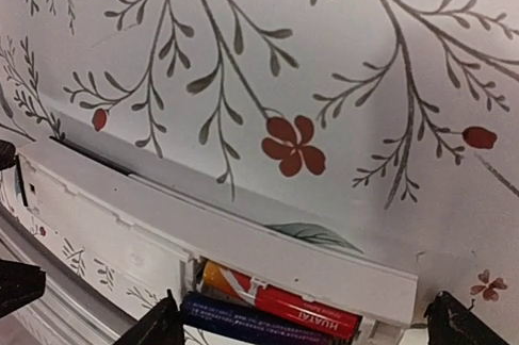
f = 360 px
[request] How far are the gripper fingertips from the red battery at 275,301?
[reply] approx 1.5 centimetres
